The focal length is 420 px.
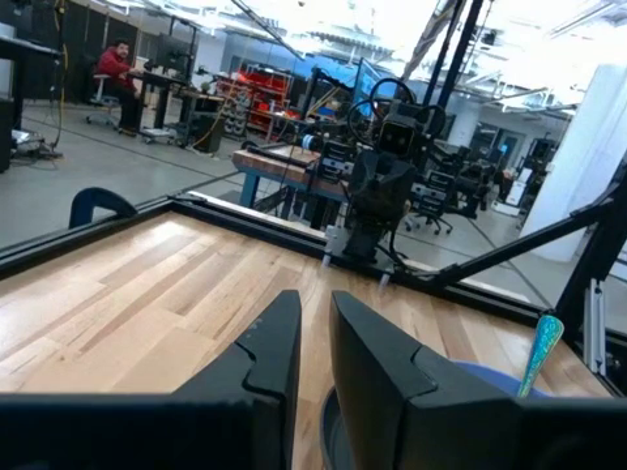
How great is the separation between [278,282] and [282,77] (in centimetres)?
507.3

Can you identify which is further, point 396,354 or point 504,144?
point 504,144

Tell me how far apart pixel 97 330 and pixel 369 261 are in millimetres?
493

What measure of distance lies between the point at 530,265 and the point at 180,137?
4708 millimetres

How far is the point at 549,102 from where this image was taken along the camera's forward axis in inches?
206.77

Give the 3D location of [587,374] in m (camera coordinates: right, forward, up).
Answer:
(0.395, 0.636, -0.202)

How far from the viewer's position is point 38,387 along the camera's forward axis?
12.26 inches

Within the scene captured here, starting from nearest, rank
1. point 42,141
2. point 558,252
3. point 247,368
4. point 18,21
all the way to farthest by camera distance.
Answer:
point 247,368, point 18,21, point 42,141, point 558,252

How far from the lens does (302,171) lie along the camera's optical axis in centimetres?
186.0

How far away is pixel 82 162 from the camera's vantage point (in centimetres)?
435.2

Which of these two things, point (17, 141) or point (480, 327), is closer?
point (480, 327)

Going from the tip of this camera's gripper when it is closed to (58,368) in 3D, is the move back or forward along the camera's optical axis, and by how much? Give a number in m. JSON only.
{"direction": "forward", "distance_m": 0.226}

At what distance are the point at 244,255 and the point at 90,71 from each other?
5605 millimetres

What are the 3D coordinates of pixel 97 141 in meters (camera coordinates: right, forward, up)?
(-2.736, 5.152, 1.182)

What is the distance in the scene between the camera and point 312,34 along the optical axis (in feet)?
16.875

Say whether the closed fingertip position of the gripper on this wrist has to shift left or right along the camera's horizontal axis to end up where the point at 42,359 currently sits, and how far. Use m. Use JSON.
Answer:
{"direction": "left", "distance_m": 0.232}

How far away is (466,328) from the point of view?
673mm

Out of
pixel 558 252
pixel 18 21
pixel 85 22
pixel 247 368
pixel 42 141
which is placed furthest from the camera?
pixel 558 252

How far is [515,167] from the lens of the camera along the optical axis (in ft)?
17.423

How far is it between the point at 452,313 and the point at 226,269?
37.9 cm

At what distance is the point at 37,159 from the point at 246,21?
9.728 feet

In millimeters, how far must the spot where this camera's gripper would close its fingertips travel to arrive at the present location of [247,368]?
46

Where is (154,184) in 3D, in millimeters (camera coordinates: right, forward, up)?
(-1617, 4197, 511)

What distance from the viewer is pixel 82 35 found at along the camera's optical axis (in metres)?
4.901

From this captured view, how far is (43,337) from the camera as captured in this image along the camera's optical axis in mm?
365

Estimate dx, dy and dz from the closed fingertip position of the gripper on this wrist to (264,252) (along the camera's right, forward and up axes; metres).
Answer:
(-0.089, 0.627, -0.011)

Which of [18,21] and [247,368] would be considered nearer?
[247,368]
